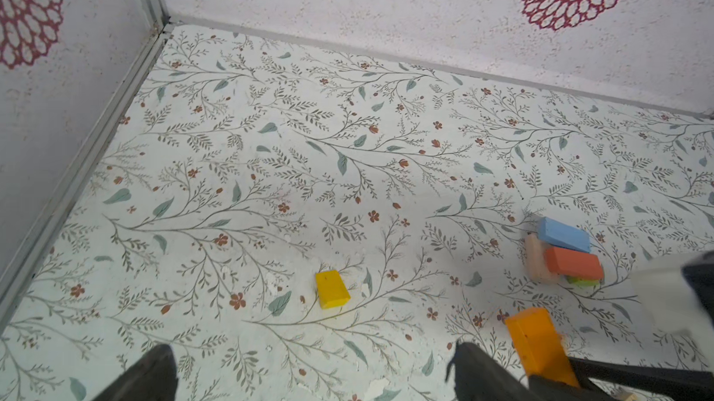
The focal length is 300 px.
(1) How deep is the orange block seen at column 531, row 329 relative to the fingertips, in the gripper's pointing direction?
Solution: 8.7 centimetres or so.
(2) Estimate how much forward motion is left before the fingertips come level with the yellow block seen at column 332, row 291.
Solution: The yellow block seen at column 332, row 291 is 19.2 centimetres ahead.
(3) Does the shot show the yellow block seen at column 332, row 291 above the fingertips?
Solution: Yes.
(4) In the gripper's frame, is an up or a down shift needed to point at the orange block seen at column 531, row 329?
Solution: In the gripper frame, the vertical direction toward the orange block seen at column 531, row 329 is down.
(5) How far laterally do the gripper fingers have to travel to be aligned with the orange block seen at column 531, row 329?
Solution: Probably 15.8 centimetres right.
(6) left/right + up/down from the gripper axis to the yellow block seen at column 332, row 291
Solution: It's 1.8 centimetres right and 16.0 centimetres down in the gripper's frame.
